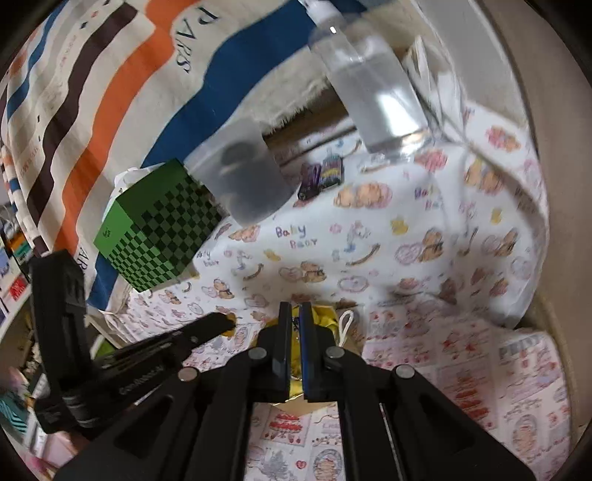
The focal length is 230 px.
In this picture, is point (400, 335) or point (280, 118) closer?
point (400, 335)

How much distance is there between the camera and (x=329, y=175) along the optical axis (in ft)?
0.678

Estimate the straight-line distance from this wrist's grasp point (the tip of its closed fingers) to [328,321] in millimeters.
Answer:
132

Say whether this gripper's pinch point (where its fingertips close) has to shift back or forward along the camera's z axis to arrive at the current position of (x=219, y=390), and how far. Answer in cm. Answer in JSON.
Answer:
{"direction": "back", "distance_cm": 7.2}

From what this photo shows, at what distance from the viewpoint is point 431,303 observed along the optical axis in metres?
0.210

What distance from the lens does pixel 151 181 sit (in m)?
0.257

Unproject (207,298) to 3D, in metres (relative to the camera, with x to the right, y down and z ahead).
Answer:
(-0.132, 0.074, 0.322)

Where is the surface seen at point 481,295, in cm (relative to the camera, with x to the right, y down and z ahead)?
(23.4, 5.7, 20.7)

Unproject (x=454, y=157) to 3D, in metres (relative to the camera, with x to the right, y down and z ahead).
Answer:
(0.125, -0.072, 0.134)

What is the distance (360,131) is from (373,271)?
0.465 feet

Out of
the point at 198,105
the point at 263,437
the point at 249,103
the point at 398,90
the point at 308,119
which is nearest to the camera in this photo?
the point at 398,90

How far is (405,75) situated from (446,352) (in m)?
0.250

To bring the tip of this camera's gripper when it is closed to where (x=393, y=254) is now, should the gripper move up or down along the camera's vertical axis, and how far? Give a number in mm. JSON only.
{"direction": "up", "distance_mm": 32}

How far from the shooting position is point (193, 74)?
0.692 ft

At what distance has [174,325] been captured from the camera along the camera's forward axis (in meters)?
0.430

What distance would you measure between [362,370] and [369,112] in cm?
21.3

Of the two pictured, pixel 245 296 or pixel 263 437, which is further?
pixel 245 296

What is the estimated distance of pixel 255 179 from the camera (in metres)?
0.222

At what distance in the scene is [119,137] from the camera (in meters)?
0.262

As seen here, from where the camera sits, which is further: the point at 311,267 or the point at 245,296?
the point at 245,296

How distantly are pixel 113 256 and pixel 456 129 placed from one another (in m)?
0.476

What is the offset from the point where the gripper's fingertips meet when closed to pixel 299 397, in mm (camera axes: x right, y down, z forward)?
(3, 91, 36)

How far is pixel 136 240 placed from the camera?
24.4cm

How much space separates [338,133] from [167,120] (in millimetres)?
242

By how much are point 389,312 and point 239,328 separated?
0.235 metres

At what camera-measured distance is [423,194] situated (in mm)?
162

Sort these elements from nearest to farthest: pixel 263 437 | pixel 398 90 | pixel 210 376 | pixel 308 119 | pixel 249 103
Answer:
pixel 210 376 < pixel 398 90 < pixel 263 437 < pixel 249 103 < pixel 308 119
